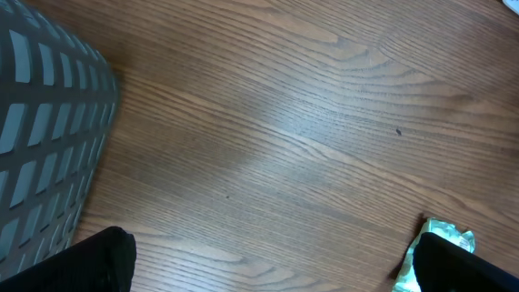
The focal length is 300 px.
> Robot, how far are your fingertips from the grey basket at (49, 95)?
0.153 m
